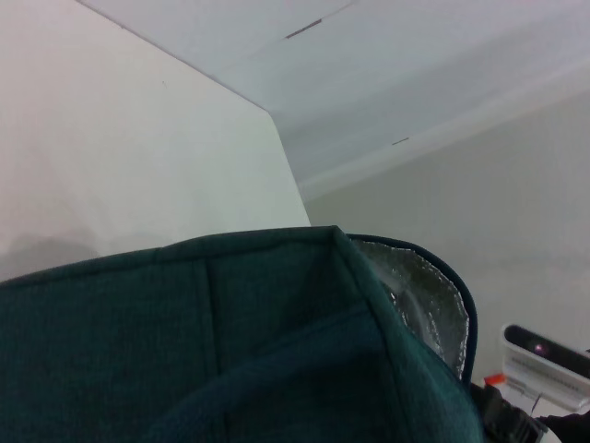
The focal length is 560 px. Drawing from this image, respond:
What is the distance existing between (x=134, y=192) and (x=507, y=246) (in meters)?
1.280

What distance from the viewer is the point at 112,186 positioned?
408mm

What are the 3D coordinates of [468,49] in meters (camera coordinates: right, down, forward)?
(0.264, -0.258, 0.834)

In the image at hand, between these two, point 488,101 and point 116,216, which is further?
point 488,101

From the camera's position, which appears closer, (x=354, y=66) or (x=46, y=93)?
(x=46, y=93)

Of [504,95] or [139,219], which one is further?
[504,95]

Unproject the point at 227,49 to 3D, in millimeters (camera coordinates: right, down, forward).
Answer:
(-67, -190, 612)

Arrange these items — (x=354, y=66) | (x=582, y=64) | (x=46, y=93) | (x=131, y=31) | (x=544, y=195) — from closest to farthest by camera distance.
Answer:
(x=46, y=93) < (x=131, y=31) < (x=354, y=66) < (x=582, y=64) < (x=544, y=195)

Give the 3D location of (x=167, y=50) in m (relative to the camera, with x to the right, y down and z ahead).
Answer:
(-0.125, -0.178, 0.578)

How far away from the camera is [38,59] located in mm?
383

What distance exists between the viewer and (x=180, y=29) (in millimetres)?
544

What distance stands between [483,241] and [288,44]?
1.046m

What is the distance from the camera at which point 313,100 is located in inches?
33.60

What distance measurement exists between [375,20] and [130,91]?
313 mm

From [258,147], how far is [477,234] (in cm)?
95.4

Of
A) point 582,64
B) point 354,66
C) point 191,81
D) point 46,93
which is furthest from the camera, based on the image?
point 582,64

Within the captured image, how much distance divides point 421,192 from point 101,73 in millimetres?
1206

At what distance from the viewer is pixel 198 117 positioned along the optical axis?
59.9 cm

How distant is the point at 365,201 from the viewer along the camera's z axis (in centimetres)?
158.9

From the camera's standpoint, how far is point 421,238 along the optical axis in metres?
1.558

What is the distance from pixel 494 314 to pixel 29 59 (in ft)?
4.624

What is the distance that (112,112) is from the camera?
1.462 ft

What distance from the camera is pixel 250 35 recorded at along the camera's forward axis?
1.965 feet
